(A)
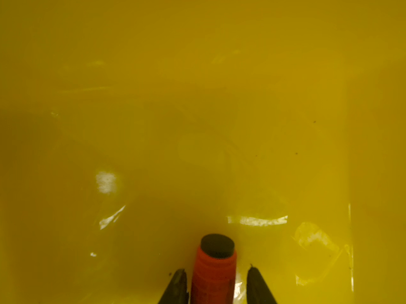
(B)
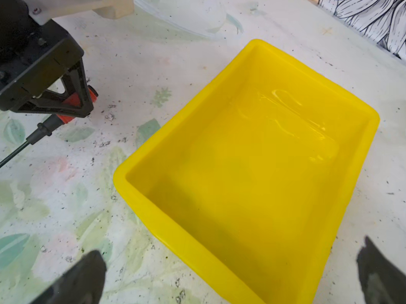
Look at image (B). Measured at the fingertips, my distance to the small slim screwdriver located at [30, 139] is 255 mm.
